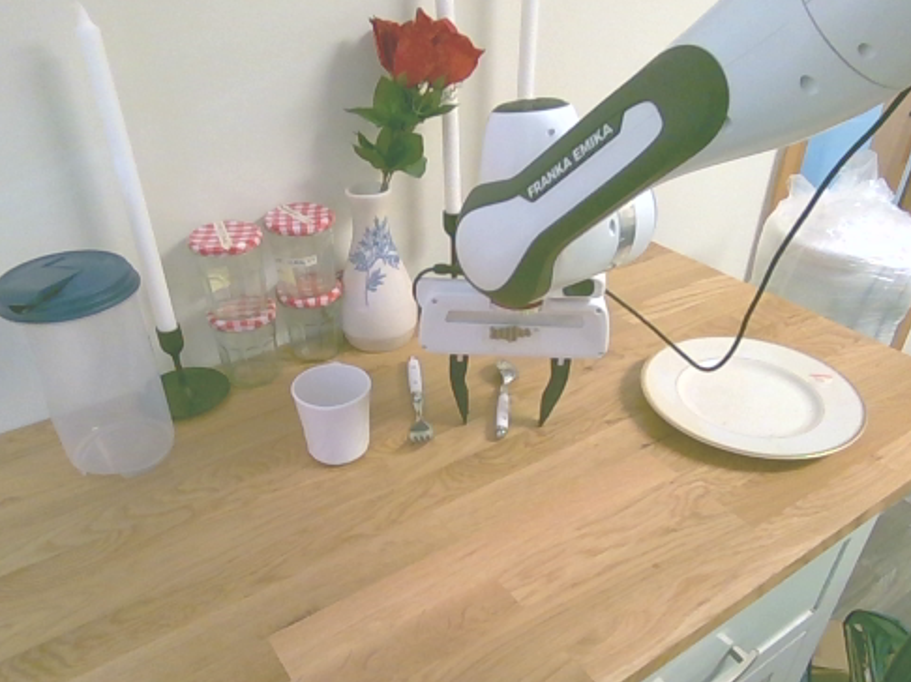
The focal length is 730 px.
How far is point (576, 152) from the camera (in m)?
0.484
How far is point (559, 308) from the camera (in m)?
0.731
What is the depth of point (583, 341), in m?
0.764
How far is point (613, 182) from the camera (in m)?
0.472
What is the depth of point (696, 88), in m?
0.419
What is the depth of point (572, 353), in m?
0.773
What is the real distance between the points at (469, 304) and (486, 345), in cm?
5.1
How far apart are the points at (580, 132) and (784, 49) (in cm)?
12.5
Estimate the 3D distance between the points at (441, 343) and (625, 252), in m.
0.234
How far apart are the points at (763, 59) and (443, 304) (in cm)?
39.3
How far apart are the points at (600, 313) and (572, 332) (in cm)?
3.7
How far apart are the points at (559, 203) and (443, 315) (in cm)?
26.5
